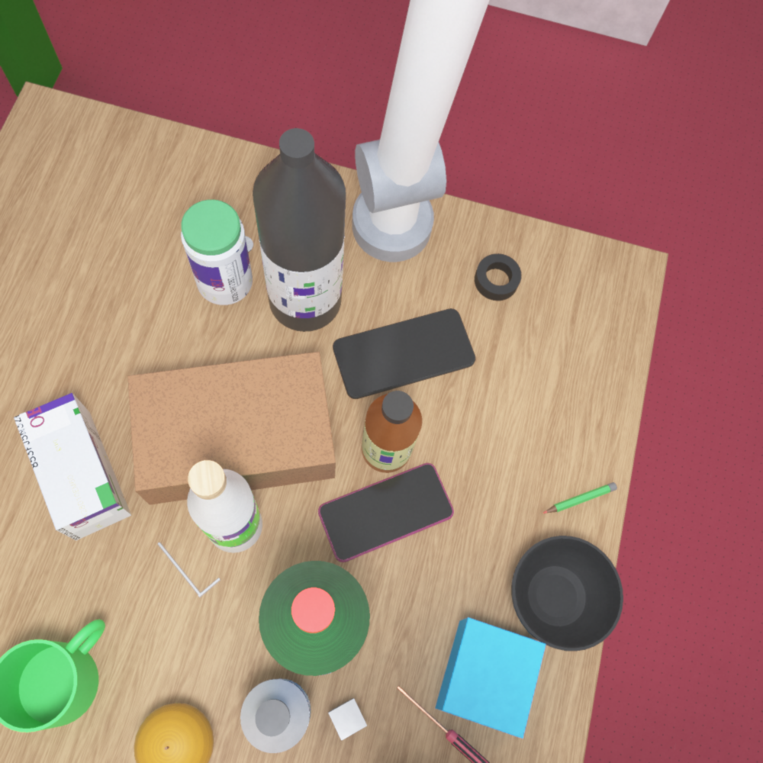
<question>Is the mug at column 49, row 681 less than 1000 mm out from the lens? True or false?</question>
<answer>True</answer>
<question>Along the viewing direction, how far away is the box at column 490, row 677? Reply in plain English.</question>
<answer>I'd estimate 813 mm.</answer>
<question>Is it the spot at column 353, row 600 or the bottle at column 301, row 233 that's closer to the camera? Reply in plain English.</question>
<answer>The spot at column 353, row 600 is closer.</answer>
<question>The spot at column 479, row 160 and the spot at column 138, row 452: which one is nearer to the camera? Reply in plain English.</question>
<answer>It's the spot at column 138, row 452.</answer>
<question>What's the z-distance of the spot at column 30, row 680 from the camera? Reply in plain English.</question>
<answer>That's 836 mm.</answer>
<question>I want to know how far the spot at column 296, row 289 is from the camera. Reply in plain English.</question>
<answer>879 mm or so.</answer>
